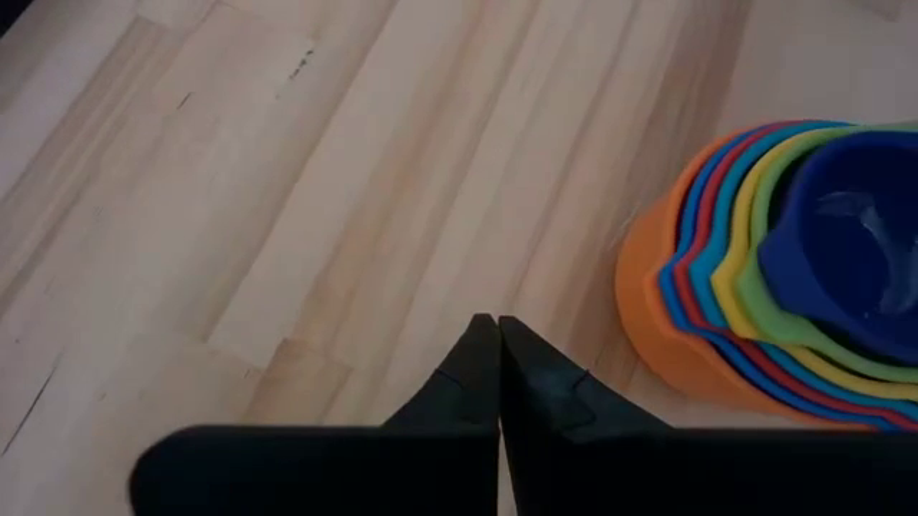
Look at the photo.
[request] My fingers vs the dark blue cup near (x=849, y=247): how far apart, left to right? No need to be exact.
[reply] Probably 0.09 m to the right.
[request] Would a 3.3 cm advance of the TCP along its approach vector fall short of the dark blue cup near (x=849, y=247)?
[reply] No
